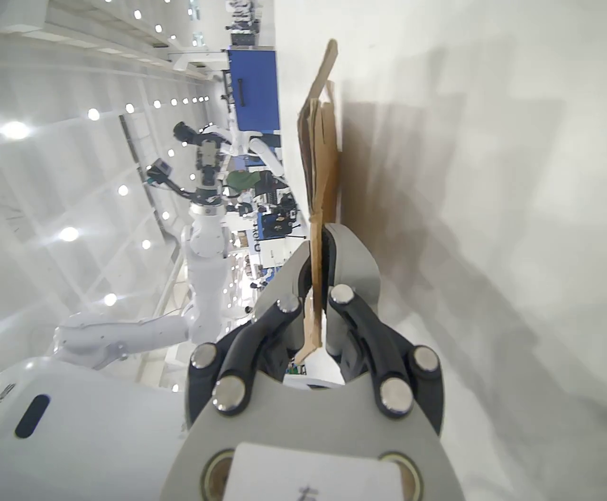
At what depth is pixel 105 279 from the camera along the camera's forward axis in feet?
13.038

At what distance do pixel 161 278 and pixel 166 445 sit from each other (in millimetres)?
6314

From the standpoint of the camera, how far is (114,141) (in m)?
4.435

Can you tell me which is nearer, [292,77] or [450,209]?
[450,209]

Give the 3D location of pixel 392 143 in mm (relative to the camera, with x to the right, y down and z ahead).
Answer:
(55, -62, 150)

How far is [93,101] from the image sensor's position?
389.0 centimetres

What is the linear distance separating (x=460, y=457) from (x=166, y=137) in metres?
7.871

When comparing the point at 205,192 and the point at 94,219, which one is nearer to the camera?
the point at 205,192

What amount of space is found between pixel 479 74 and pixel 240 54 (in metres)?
1.490

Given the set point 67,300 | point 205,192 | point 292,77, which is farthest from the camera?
point 67,300

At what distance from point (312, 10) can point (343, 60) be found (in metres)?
0.152

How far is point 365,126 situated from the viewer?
0.182 m

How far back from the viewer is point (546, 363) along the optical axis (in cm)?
7.4

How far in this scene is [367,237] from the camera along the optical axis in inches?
7.87

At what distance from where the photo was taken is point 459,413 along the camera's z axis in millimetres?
116

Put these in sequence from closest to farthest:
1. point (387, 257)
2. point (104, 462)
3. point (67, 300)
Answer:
point (387, 257) → point (104, 462) → point (67, 300)

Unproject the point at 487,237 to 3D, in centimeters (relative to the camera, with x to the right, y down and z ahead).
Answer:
(7.4, 0.0, 9.3)

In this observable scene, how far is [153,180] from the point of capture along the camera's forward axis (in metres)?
0.451

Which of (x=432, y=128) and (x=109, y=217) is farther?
(x=109, y=217)

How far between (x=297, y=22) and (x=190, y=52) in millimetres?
7449

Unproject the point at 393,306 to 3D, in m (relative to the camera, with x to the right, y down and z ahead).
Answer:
(0.064, 0.052, 0.171)

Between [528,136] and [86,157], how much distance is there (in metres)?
5.671

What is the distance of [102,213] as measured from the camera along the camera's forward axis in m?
4.053
